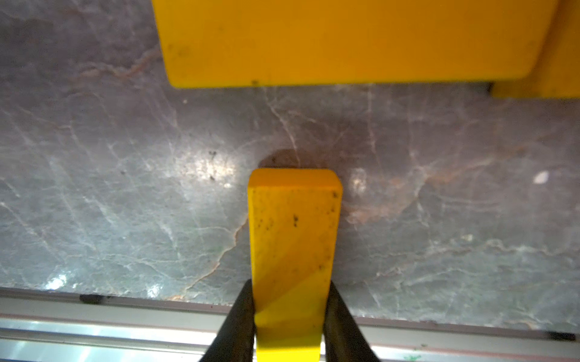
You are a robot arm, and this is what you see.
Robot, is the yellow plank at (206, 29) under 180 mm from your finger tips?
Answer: Yes
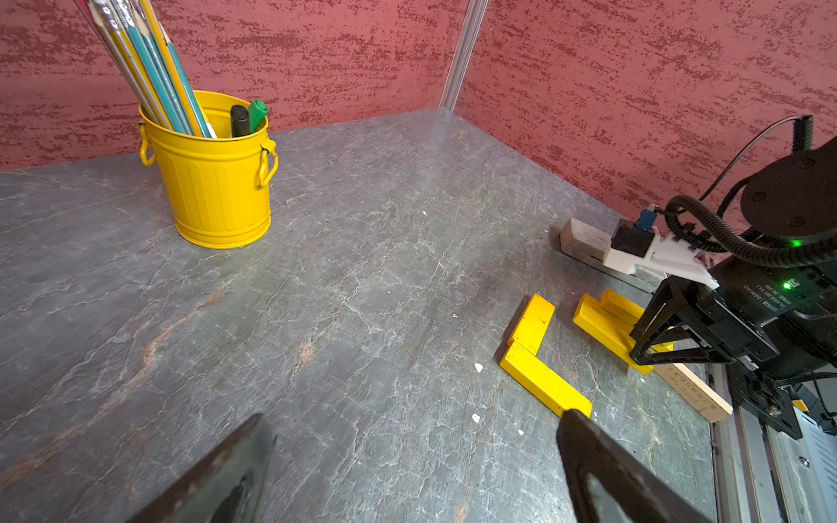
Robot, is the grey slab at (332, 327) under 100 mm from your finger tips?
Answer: No
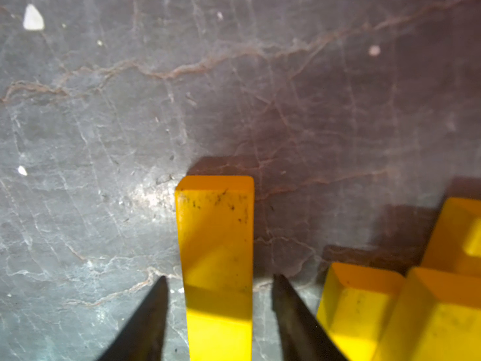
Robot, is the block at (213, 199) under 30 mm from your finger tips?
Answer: No
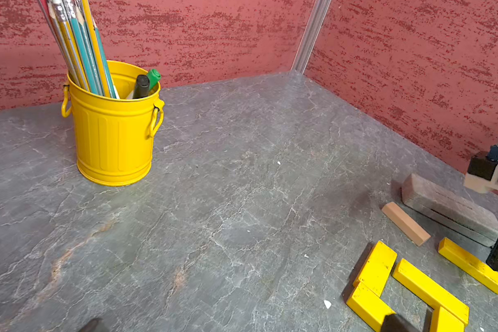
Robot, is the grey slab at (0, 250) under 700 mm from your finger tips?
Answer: Yes
